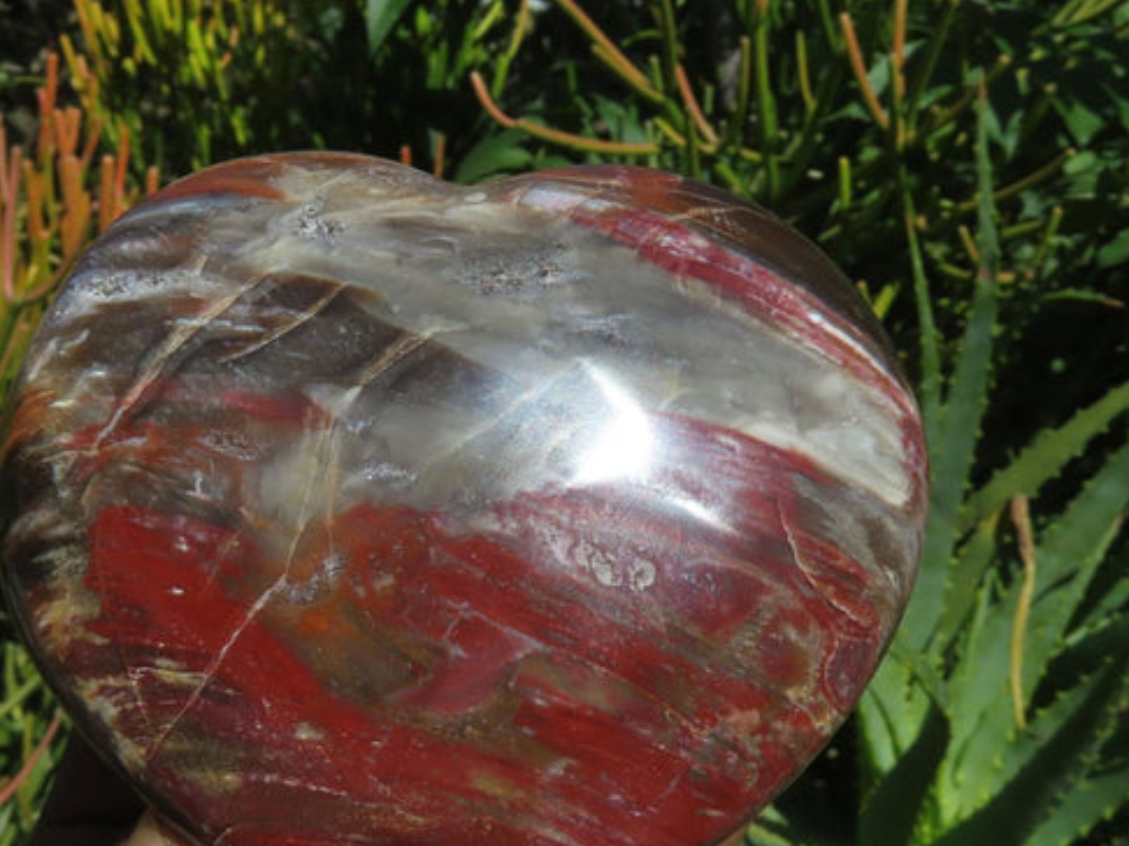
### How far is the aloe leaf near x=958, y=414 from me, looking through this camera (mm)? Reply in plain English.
721 millimeters from the camera.

